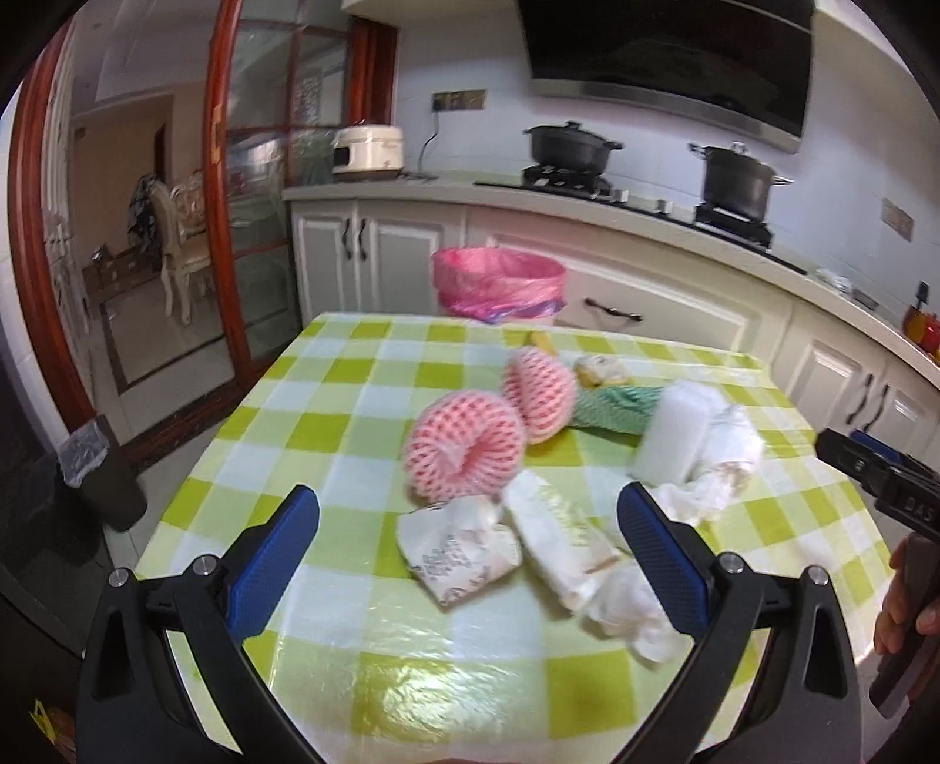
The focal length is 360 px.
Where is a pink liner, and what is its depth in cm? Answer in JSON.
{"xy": [500, 285], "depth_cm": 55.5}
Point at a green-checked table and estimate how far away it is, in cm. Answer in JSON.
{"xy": [329, 411], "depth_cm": 36.4}
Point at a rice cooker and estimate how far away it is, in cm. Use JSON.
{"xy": [369, 150], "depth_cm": 108.7}
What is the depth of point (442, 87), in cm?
113.4
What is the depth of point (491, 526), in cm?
21.4
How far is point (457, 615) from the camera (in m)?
0.200
